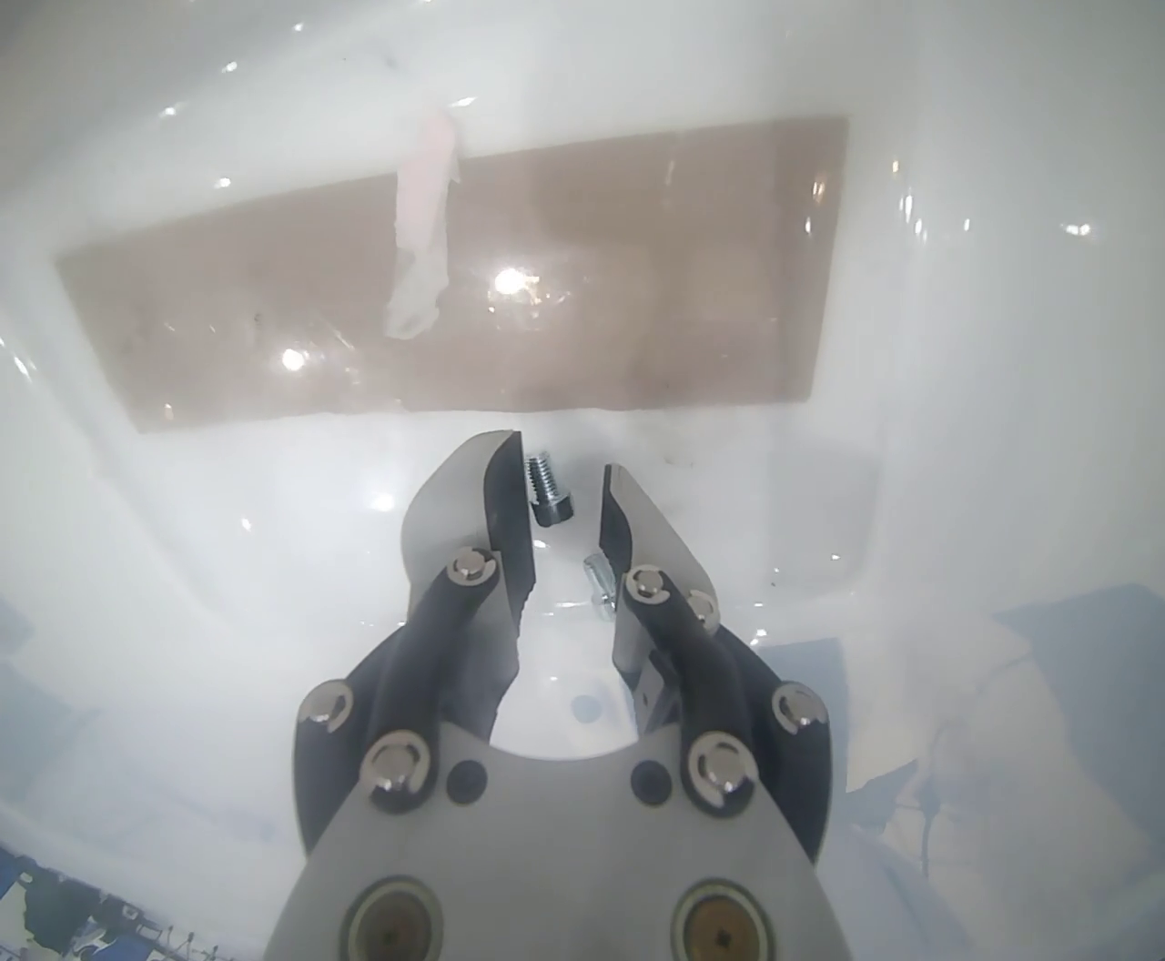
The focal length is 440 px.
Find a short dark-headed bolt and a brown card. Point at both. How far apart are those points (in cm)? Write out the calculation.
Short dark-headed bolt: at (551, 492), depth ≈ 12.7 cm
Brown card: at (473, 280), depth ≈ 11.3 cm
Difference across the image ≈ 5.9 cm
Depth difference = 12.7 - 11.3 = 1.4 cm
Straight-line distance = √(difference across the image² + depth difference²) = √(5.9² + 1.4²) = 6.1 cm
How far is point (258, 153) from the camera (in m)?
0.104
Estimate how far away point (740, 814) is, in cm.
5.5
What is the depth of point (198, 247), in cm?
11.7
